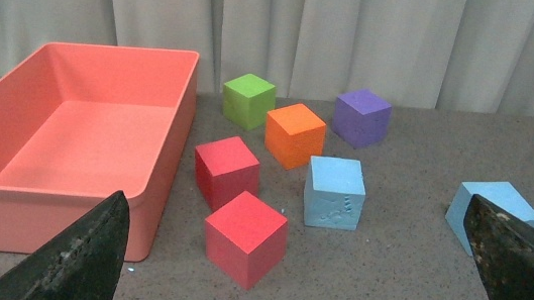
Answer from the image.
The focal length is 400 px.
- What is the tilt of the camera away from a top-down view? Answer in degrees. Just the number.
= 55
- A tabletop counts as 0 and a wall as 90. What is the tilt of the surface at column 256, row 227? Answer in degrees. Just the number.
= 2
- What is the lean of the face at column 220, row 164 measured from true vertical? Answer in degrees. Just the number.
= 89
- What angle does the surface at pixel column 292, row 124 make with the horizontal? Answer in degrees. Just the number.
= 3
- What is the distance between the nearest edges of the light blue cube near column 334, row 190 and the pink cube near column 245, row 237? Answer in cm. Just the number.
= 5.6
